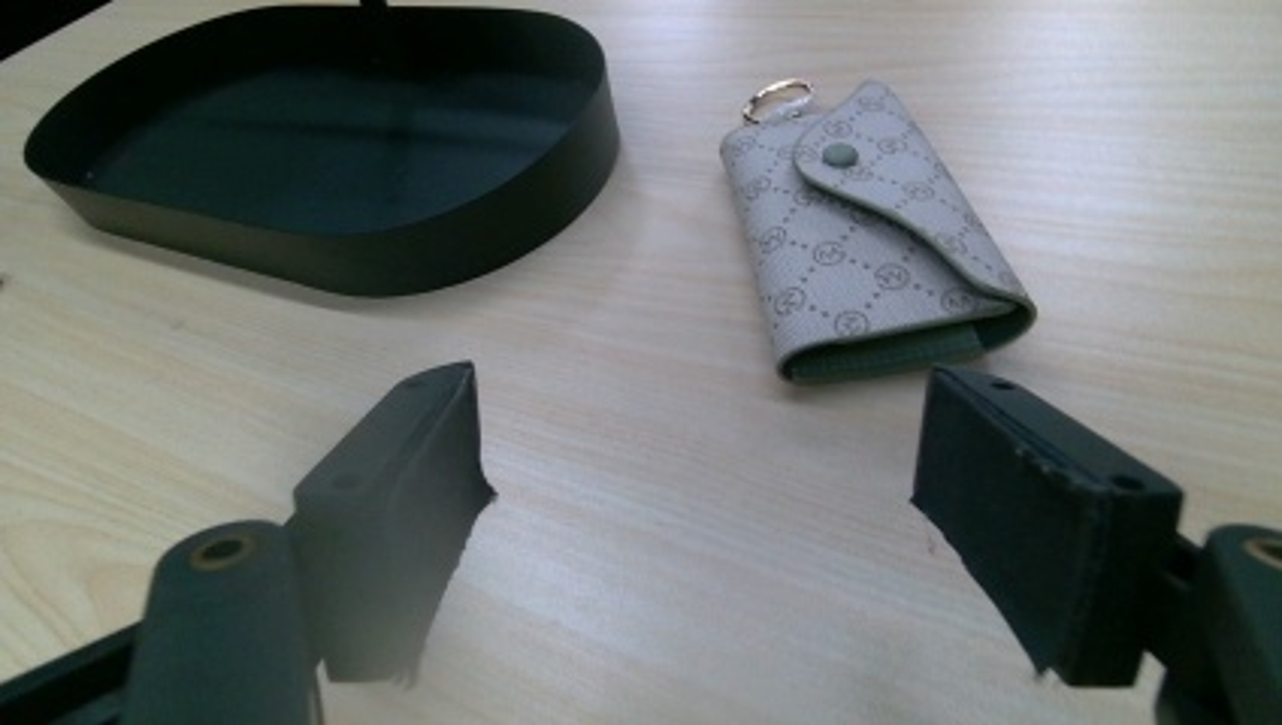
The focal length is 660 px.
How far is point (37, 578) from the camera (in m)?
0.181
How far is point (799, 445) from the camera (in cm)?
16.7
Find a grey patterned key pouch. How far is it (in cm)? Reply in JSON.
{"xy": [869, 228], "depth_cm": 18.1}
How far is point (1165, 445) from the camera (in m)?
0.151
